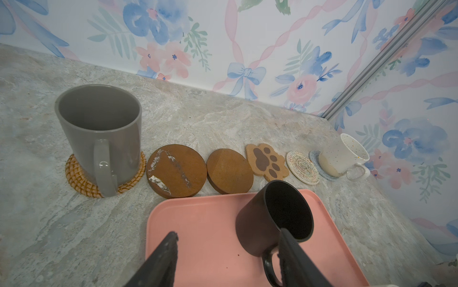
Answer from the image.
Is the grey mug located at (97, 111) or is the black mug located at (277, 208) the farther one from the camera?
That would be the black mug.
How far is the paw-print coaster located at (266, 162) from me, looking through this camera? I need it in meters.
Around 0.409m.
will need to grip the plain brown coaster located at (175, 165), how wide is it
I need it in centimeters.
10.7cm wide.
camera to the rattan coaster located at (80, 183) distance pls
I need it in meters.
0.232m from the camera.
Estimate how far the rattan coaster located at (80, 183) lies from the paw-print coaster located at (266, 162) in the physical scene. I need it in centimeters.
Straight line: 36.1cm.
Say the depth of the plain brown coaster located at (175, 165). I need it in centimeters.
Looks like 30.0cm.
